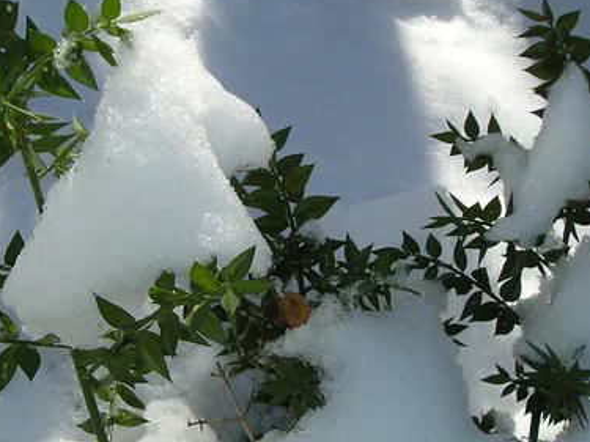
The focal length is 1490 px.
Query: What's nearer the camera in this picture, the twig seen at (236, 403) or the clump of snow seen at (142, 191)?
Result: clump of snow
